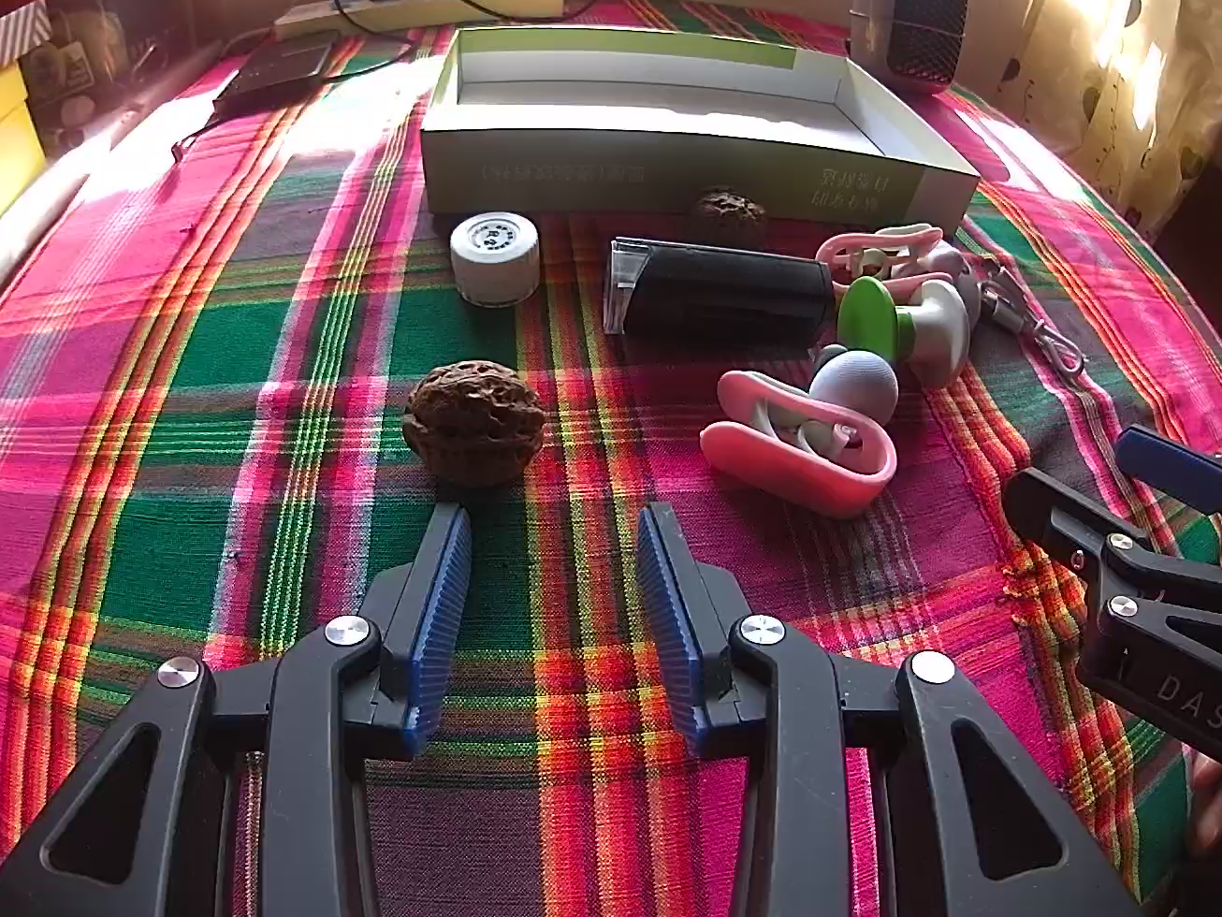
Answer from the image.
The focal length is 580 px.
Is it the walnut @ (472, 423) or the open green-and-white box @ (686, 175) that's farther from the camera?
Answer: the open green-and-white box
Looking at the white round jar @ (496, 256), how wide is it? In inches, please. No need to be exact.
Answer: around 1 in
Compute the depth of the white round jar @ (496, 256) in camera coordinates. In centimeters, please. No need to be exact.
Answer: around 17 cm
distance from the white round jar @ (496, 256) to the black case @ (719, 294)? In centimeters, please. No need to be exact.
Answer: around 6 cm
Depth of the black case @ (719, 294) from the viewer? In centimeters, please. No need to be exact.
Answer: around 15 cm
